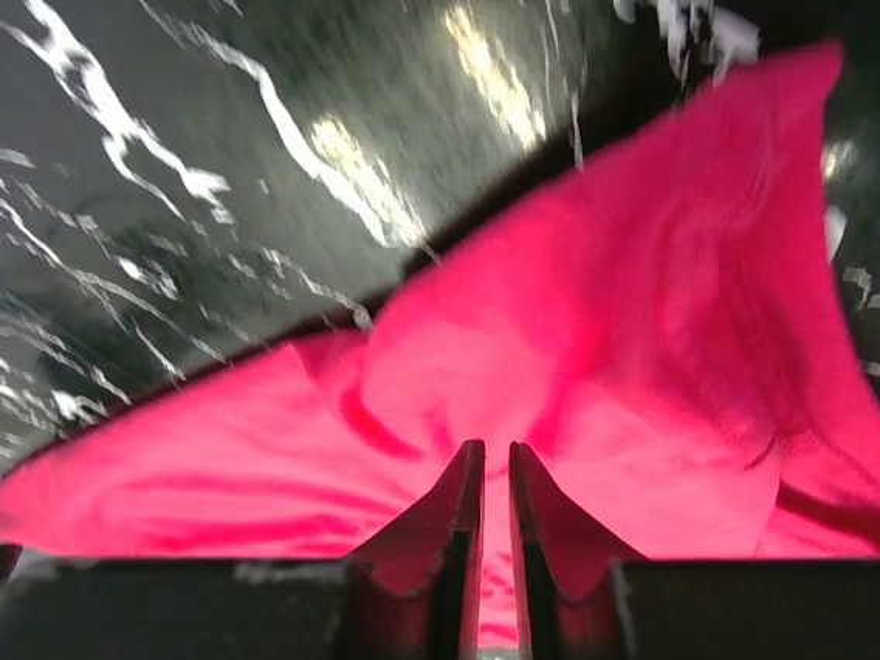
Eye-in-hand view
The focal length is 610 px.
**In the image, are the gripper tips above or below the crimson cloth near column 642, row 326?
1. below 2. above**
1.

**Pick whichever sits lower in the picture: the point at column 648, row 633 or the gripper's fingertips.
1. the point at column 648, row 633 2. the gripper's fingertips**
1.

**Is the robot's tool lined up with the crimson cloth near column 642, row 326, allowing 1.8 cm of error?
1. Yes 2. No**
2.

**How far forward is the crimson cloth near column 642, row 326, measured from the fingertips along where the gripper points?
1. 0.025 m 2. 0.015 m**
1.

